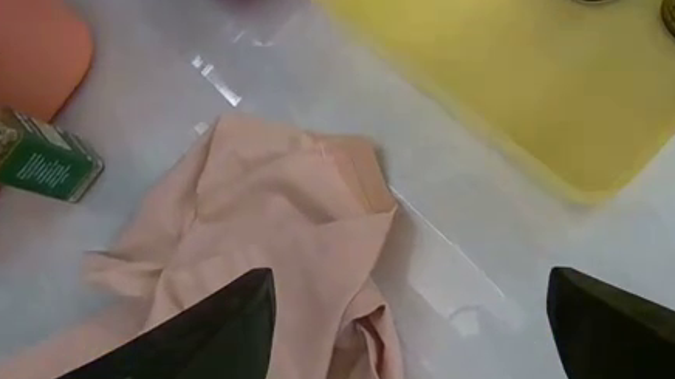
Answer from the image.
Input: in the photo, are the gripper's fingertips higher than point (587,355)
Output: yes
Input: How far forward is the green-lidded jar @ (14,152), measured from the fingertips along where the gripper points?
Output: 22.9 cm
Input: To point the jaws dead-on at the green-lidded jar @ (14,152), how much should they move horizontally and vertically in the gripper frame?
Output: left 25.1 cm, down 3.1 cm
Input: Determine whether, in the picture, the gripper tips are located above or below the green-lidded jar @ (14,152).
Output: below
